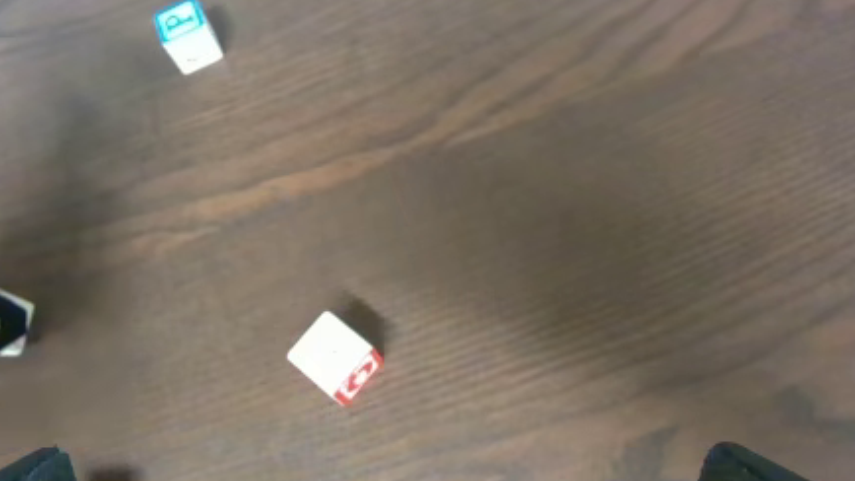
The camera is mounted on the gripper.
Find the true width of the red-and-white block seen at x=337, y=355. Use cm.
about 3.9 cm
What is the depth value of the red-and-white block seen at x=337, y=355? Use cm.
about 29.9 cm
